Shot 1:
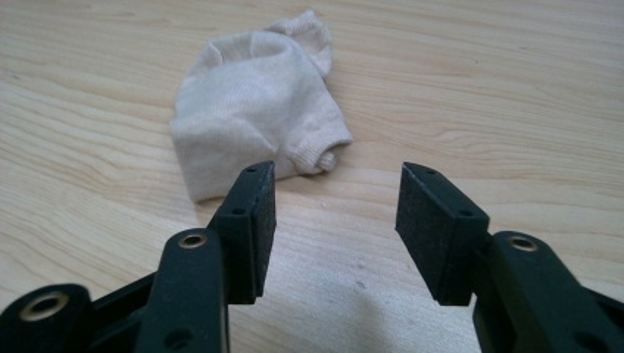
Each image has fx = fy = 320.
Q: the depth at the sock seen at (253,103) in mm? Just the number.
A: 141
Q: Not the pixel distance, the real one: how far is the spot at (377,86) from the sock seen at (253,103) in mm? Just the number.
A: 112
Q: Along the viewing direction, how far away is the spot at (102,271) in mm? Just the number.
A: 129
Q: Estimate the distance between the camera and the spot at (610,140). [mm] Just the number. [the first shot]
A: 189
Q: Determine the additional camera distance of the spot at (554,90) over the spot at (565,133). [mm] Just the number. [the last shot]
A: 32
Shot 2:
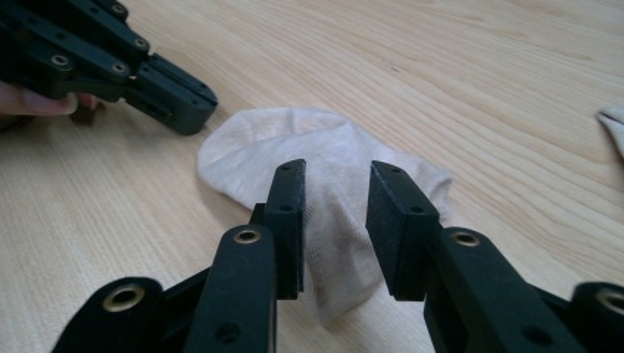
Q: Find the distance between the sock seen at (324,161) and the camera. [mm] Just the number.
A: 140
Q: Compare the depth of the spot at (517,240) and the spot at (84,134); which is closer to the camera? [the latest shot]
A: spot at (517,240)
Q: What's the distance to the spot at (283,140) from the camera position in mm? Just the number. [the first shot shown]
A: 148
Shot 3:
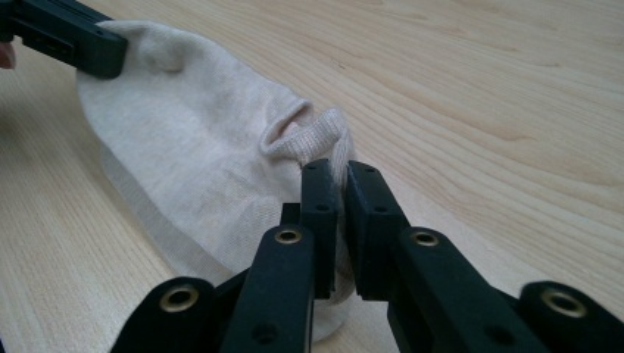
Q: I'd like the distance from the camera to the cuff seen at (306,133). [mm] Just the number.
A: 124
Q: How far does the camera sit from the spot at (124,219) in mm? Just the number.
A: 168
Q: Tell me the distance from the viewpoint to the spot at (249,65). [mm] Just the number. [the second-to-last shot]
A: 231
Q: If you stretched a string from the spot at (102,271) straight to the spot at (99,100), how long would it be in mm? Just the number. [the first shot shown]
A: 126
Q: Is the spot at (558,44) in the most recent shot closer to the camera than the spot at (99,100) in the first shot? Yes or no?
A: No.
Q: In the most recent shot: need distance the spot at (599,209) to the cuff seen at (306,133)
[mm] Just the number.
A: 160
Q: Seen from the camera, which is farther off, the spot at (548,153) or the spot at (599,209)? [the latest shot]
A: spot at (548,153)
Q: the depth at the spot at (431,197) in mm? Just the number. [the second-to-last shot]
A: 148
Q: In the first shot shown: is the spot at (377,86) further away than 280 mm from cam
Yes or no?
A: No.
